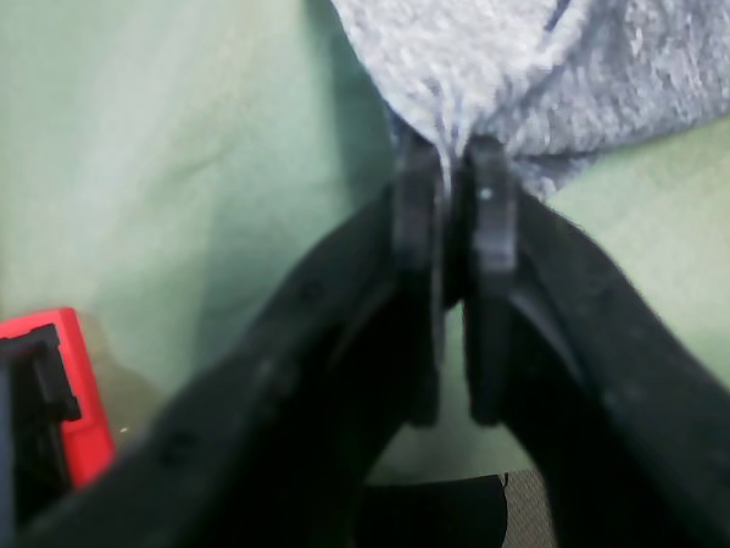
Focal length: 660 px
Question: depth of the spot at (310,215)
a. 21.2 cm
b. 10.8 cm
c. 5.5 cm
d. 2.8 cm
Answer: a

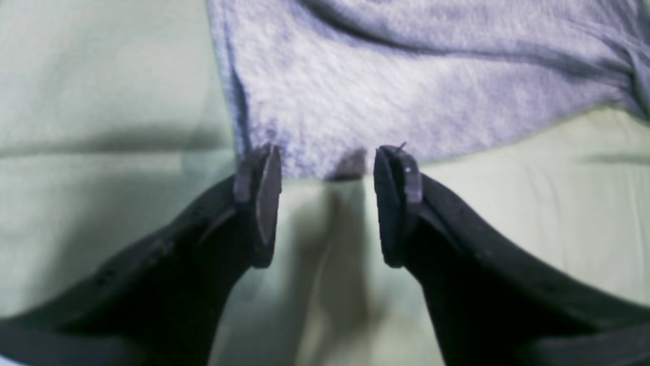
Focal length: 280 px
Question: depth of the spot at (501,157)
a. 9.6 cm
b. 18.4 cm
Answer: b

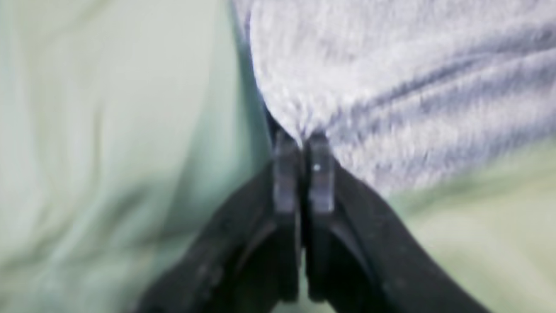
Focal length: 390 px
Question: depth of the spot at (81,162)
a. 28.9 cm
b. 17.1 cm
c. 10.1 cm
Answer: b

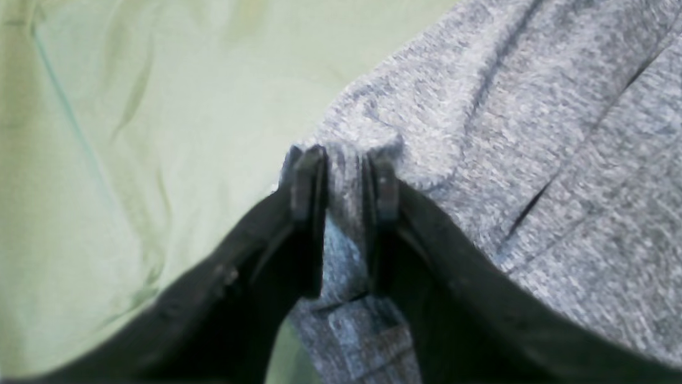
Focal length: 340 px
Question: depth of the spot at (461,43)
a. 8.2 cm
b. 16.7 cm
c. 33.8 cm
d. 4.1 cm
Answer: b

